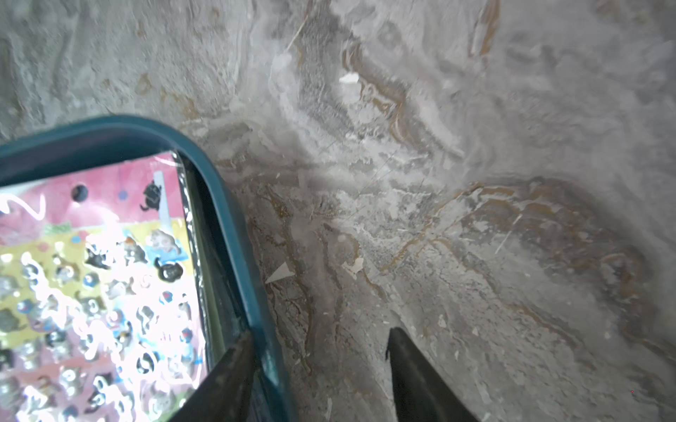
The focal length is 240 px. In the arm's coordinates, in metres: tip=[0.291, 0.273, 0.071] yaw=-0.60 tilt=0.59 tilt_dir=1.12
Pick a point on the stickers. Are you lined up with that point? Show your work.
Stickers: at (92, 274)
Going straight down, the gripper lands at: (336, 303)
Error right in the picture ~ -0.115 m
Error up in the picture ~ 0.022 m
Picture right, in the arm's axes = (cos(yaw), sin(yaw)) = (cos(-0.60), sin(-0.60)) = (0.825, -0.565)
Picture up, in the arm's axes = (-sin(yaw), cos(yaw)) = (0.565, 0.825)
Move = error right * picture right + error up * picture up = -0.115 * (0.825, -0.565) + 0.022 * (0.565, 0.825) = (-0.082, 0.083) m
Goal = tip + move = (0.291, 0.273) + (-0.082, 0.083) = (0.209, 0.356) m
Distance to move = sqrt((-0.082)**2 + 0.083**2) = 0.117 m
Lined up (within 0.02 m)? 0.117 >= 0.02, so no
